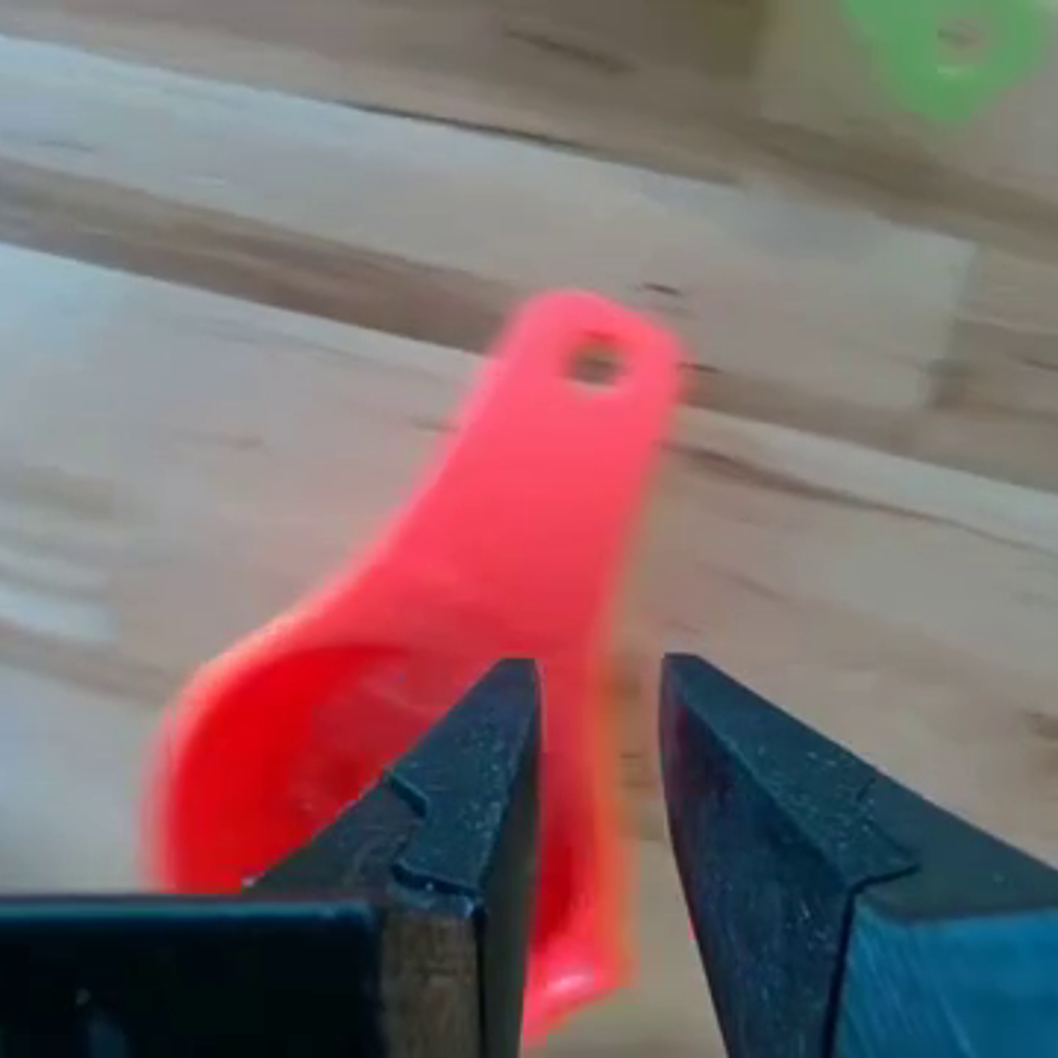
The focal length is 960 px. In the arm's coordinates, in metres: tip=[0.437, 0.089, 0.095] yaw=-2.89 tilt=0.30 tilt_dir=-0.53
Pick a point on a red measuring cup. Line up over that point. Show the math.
Red measuring cup: pixel (483, 583)
Going straight down, the gripper lands at: (668, 551)
Gap right in the picture ≈ -0.026 m
Gap up in the picture ≈ 0.004 m
Picture right, in the arm's axes = (cos(yaw), sin(yaw)) = (cos(-2.89), sin(-2.89)) = (-0.969, -0.249)
Picture up, in the arm's axes = (-sin(yaw), cos(yaw)) = (0.249, -0.969)
Move = gap right × picture right + gap up × picture up = -0.026 × (-0.969, -0.249) + 0.004 × (0.249, -0.969) = (0.026, 0.003) m
Goal = tip + move = (0.437, 0.089) + (0.026, 0.003) = (0.463, 0.092) m
Length of the move = √(0.026² + 0.003²) = 0.026 m
Already lined up (within 0.02 m)? 0.026 ≥ 0.02, so no
